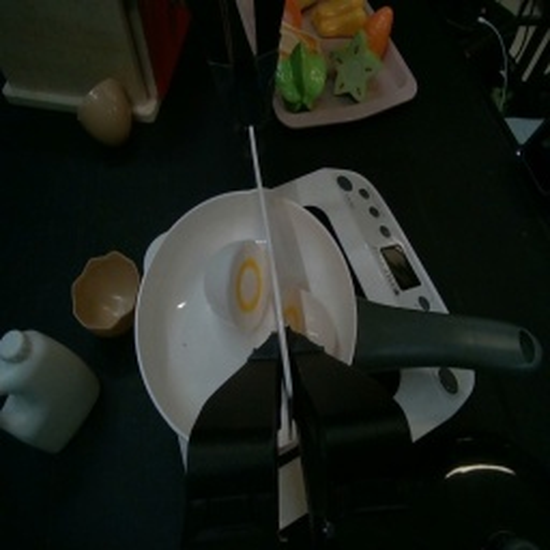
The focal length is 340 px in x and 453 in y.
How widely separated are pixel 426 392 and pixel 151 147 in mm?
301

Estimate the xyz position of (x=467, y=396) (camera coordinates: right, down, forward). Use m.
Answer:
(0.140, 0.065, 0.244)

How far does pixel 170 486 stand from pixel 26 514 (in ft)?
0.29

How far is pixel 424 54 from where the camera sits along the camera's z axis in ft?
1.35

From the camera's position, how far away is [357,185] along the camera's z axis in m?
0.32

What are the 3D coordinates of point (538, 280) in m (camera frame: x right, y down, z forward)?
(0.225, 0.002, 0.286)

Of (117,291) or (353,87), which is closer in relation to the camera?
(117,291)

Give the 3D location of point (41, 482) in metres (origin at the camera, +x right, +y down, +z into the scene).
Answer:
(-0.153, 0.100, 0.217)

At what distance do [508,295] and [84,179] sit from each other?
1.272 ft

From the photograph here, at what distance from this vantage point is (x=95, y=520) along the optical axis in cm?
20.9

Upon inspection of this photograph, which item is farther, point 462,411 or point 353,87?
point 353,87

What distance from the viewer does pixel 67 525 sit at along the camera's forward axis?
20.8cm

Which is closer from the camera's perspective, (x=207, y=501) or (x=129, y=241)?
(x=207, y=501)

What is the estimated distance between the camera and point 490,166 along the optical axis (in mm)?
337

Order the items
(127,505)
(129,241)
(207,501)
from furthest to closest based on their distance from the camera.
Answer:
(129,241), (127,505), (207,501)

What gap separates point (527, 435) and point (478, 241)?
0.13m

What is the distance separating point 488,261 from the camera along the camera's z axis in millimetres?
292

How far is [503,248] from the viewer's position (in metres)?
0.30

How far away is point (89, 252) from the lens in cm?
28.7

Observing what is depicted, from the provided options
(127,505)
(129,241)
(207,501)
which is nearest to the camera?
(207,501)

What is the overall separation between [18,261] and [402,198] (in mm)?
344

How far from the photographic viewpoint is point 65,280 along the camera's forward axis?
0.28 metres

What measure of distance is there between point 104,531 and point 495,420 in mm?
269
